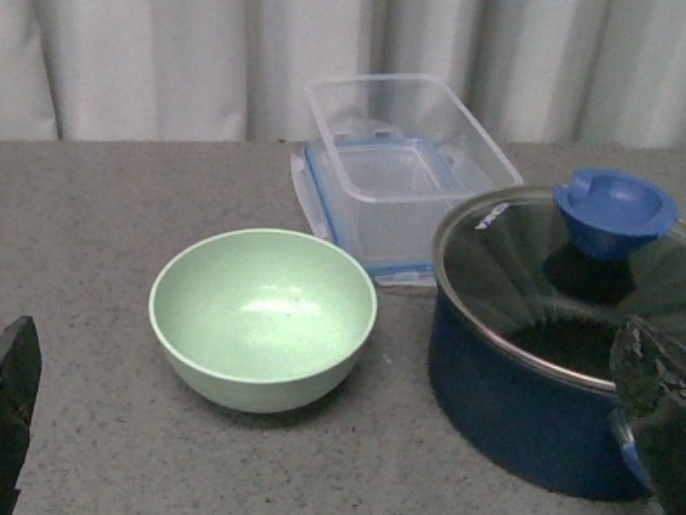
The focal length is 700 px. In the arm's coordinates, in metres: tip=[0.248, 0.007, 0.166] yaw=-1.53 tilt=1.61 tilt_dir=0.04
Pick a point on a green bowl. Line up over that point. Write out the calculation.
Green bowl: at (264, 318)
Where the gripper would land: below the image
Gap right in the image ≈ -0.009 m
Gap up in the image ≈ 0.286 m
Image right, in the arm's axes = (cos(yaw), sin(yaw)) = (cos(-1.53), sin(-1.53)) = (0.041, -0.999)
Image up, in the arm's axes = (-sin(yaw), cos(yaw)) = (0.999, 0.041)
Move = gap right × image right + gap up × image up = -0.009 × (0.041, -0.999) + 0.286 × (0.999, 0.041) = (0.285, 0.021) m
Goal = tip + move = (0.248, 0.007) + (0.285, 0.021) = (0.533, 0.028) m
Length of the move = √(0.285² + 0.021²) = 0.286 m
Lined up to begin with (within 0.02 m)? 0.286 ≥ 0.02, so no
